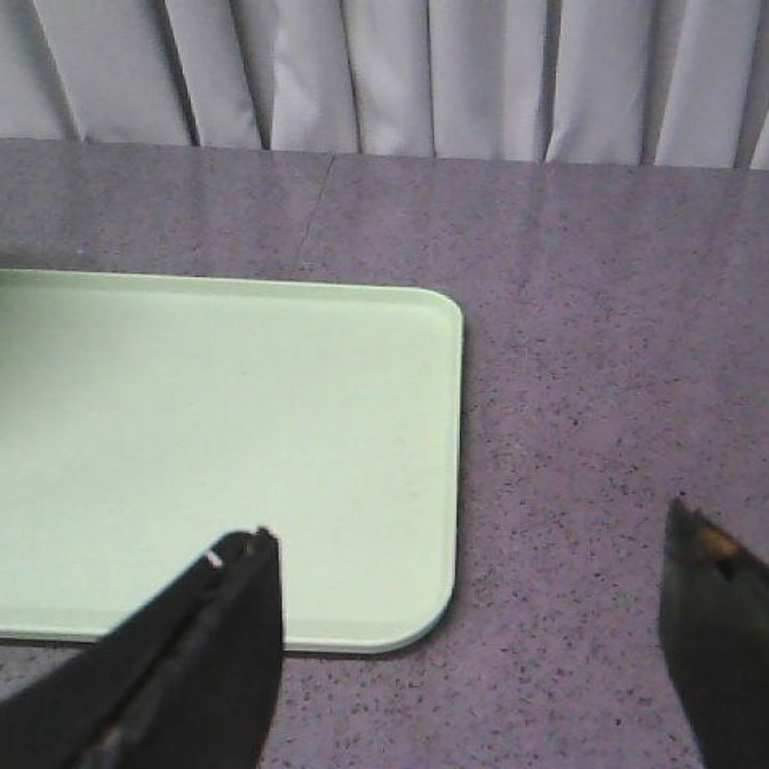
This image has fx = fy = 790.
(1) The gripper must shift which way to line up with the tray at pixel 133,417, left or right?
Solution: left
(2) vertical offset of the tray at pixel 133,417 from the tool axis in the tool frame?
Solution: down by 10.4 cm
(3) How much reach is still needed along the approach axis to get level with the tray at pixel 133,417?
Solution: about 28.9 cm
